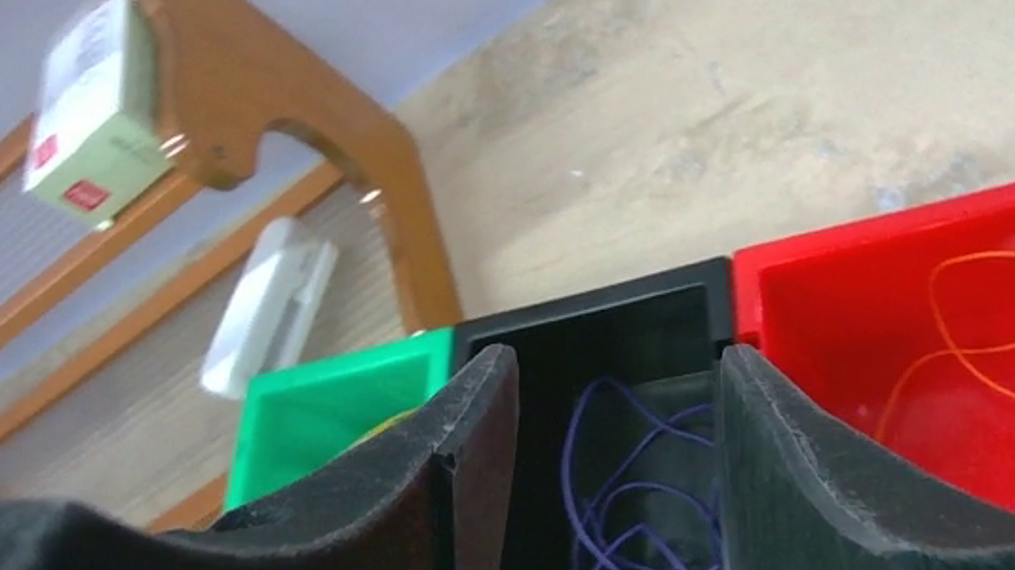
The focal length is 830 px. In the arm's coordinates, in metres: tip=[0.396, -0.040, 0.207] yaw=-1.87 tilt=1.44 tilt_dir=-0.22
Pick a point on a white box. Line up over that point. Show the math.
White box: pixel (94, 160)
Spot straight below the gripper: (889, 551)
Error right in the image ≈ -0.240 m
Error up in the image ≈ 0.140 m
Image right, in the arm's axes = (cos(yaw), sin(yaw)) = (cos(-1.87), sin(-1.87)) = (-0.295, -0.956)
Image up, in the arm's axes = (-sin(yaw), cos(yaw)) = (0.956, -0.295)
Move = error right * image right + error up * image up = -0.240 * (-0.295, -0.956) + 0.140 * (0.956, -0.295) = (0.205, 0.188) m
New position = tip + move = (0.396, -0.040) + (0.205, 0.188) = (0.601, 0.148) m
Distance to move = sqrt(0.205^2 + 0.188^2) = 0.278 m
Lined up already (within 0.02 m)? 0.278 >= 0.02, so no
